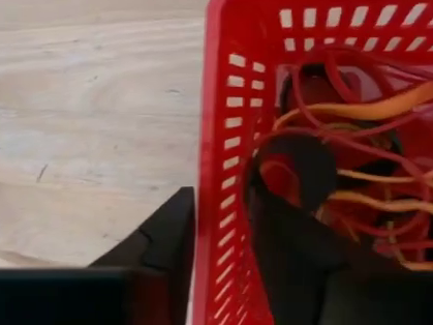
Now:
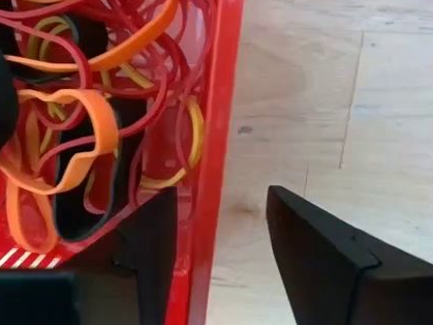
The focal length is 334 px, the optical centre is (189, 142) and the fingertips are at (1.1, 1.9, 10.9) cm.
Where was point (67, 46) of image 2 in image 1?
[403, 161]
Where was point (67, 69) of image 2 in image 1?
[400, 182]
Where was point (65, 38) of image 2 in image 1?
[399, 154]
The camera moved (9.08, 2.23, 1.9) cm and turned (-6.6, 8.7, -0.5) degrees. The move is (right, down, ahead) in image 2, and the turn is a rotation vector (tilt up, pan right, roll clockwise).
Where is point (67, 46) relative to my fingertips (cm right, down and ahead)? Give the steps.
Match in image 1: (403, 161)
Lens distortion: small
With the camera's turn undone = (403, 161) rotated by (6.6, -8.7, 0.5) degrees = (337, 124)
Disparity in x = 337 - 67 = 270 px
Pixels from centre = 337 - 189 = 148 px
Depth = (focal length · move right - pixels from centre · move ahead) / disparity = (334 · 9.08 - 148 · 1.9) / 270 = (3032.72 - 281.2) / 270 = 2751.52 / 270 = 10.2 cm
Right of the camera = (x - centre x) · depth / focal length = (67 - 189) · 10.2 / 334 = -3.7 cm
Down from the camera = (y - centre y) · depth / focal length = (46 - 142) · 10.2 / 334 = -2.9 cm
From the fingertips = (right, down, depth) - fingertips = (-3.7, -2.9, 10.2) - (1.1, 1.9, 10.9) = (-4.8, -4.8, -0.7) cm
Between the fingers? no
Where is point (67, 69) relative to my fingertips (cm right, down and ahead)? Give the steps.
Match in image 1: (400, 182)
Lens distortion: small
With the camera's turn undone = (400, 182) rotated by (6.6, -8.7, 0.5) degrees = (333, 143)
Disparity in x = 333 - 67 = 266 px
Pixels from centre = 333 - 189 = 144 px
Depth = (focal length · move right - pixels from centre · move ahead) / disparity = (334 · 9.08 - 144 · 1.9) / 266 = (3032.72 - 273.6) / 266 = 2759.12 / 266 = 10.4 cm
Right of the camera = (x - centre x) · depth / focal length = (67 - 189) · 10.4 / 334 = -3.8 cm
Down from the camera = (y - centre y) · depth / focal length = (69 - 142) · 10.4 / 334 = -2.3 cm
From the fingertips = (right, down, depth) - fingertips = (-3.8, -2.3, 10.4) - (1.1, 1.9, 10.9) = (-4.9, -4.2, -0.5) cm
Between the fingers? no
